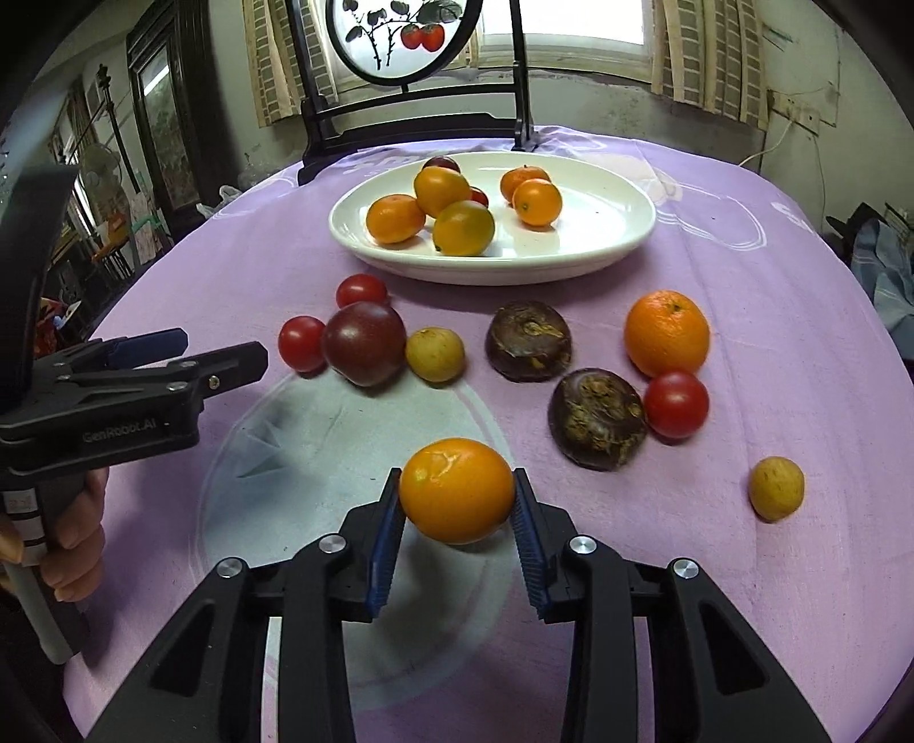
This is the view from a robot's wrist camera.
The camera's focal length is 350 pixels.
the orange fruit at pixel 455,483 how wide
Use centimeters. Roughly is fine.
3 cm
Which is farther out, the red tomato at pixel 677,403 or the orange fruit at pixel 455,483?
the red tomato
